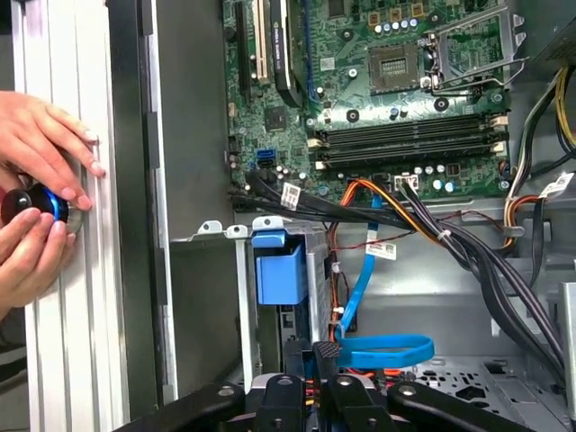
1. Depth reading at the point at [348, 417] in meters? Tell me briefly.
It's roughly 0.090 m from the lens.
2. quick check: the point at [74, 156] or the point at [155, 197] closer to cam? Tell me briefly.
The point at [155, 197] is the nearer one.
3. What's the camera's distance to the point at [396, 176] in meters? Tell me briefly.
About 0.291 m.
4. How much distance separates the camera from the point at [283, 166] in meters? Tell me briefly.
It's roughly 0.334 m from the lens.
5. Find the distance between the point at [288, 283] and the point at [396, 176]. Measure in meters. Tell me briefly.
Best guess: 0.151 m.
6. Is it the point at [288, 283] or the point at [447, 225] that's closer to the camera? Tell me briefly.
It looks like the point at [288, 283] is nearer.
